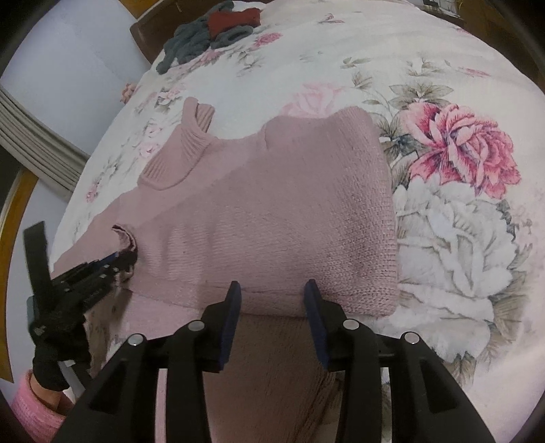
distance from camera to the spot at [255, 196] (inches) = 6.8
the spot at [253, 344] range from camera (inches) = 4.8
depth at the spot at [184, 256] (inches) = 7.4
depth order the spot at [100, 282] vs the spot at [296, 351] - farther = spot at [100, 282]
